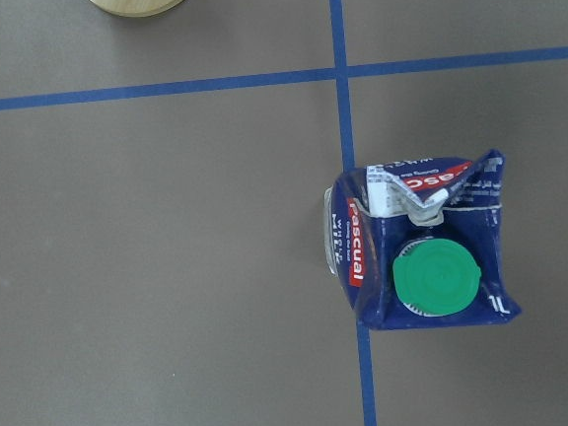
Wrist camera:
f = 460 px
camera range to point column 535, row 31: 37 cm
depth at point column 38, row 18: 40 cm
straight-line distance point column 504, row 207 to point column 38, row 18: 43 cm
